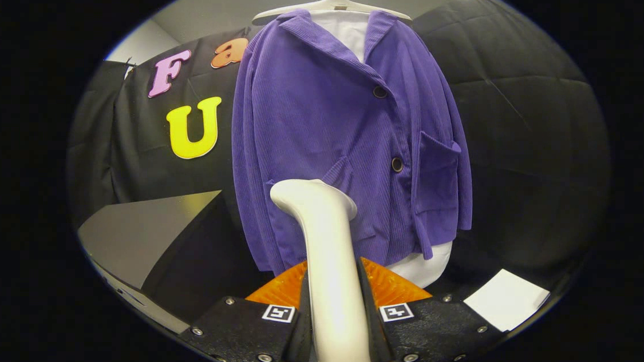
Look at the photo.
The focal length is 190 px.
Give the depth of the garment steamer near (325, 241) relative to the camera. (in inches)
Estimated at 4.8 inches.
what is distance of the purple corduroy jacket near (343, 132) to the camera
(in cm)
Maybe 25.5 centimetres.
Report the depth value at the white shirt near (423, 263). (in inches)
I'd estimate 11.3 inches.
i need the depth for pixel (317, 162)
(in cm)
Roughly 25.8 centimetres.
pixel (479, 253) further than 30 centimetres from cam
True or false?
true
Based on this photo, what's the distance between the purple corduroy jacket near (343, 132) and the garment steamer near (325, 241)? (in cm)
Approximately 18.4 centimetres.
